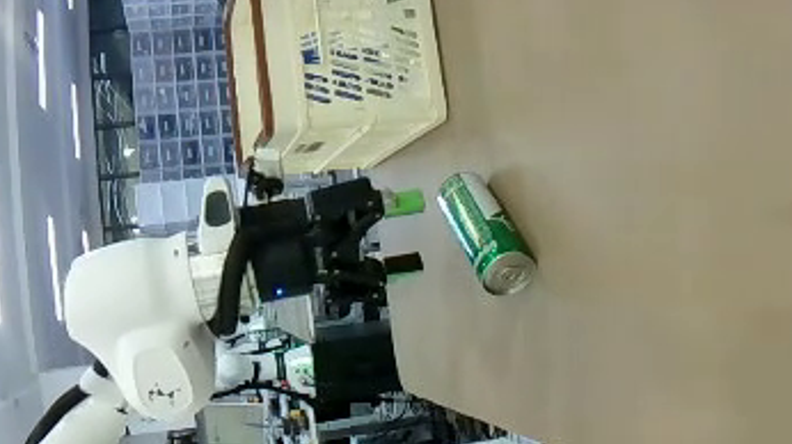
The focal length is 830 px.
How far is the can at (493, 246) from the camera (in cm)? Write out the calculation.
True size ≈ 12.8 cm
Edges: (454, 174), (517, 289)
Size in the image = √((517 − 454)² + (289 − 174)²) = 131 px
Distance = focal length × true size ÷ size in the image = 830 × 12.8 ÷ 131 = 81.1 cm
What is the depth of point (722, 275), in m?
0.474
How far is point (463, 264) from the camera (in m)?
0.922
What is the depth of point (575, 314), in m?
0.671
